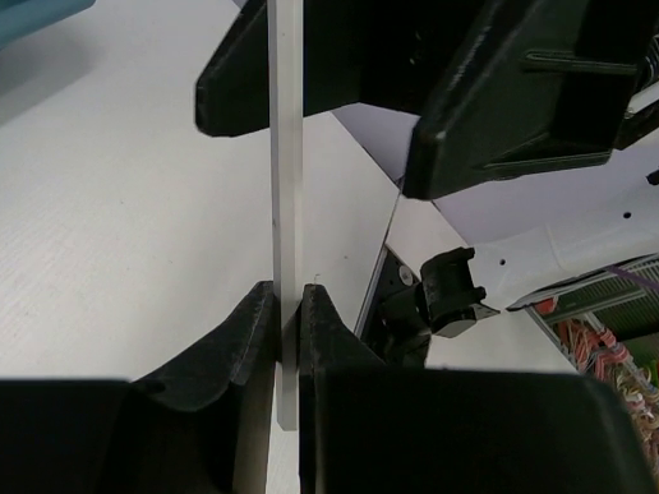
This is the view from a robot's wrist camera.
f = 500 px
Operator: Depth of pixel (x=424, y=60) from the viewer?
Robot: approx. 16 cm
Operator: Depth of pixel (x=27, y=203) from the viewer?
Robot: approx. 37 cm
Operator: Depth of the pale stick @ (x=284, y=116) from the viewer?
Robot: approx. 11 cm
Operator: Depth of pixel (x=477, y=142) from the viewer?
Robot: approx. 9 cm
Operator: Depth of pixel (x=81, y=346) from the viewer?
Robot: approx. 36 cm
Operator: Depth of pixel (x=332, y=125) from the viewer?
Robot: approx. 75 cm
